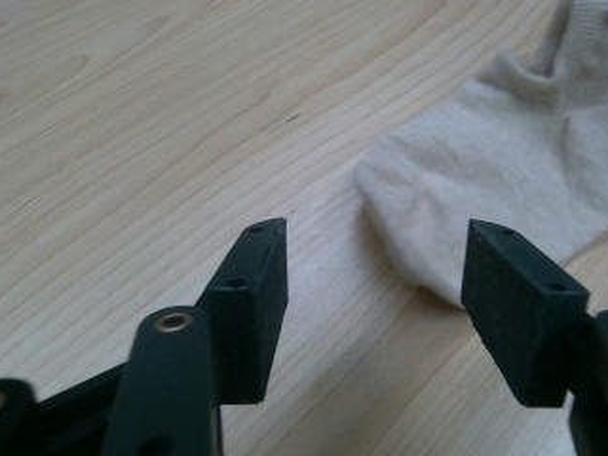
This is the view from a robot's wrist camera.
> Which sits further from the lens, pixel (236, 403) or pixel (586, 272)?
pixel (586, 272)
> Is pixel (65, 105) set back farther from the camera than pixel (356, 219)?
yes
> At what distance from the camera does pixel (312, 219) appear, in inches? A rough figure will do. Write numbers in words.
six inches
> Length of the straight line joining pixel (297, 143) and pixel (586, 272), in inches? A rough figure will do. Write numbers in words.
five inches
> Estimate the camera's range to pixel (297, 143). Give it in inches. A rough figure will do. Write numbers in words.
seven inches
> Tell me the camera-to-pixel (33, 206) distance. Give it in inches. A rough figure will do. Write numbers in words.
seven inches
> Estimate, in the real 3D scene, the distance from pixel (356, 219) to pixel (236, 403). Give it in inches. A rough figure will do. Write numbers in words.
four inches
